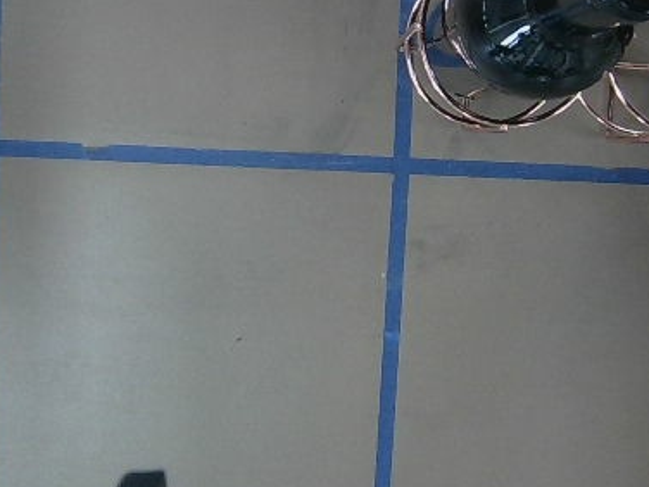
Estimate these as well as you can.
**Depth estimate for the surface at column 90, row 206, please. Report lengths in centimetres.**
48.4

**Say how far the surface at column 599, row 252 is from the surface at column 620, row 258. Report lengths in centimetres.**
1.3

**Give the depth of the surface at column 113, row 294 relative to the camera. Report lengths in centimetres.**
49.1

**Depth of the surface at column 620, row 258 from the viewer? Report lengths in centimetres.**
48.7

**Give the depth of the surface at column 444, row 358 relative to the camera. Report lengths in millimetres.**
495

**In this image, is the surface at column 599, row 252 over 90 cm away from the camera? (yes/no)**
No.

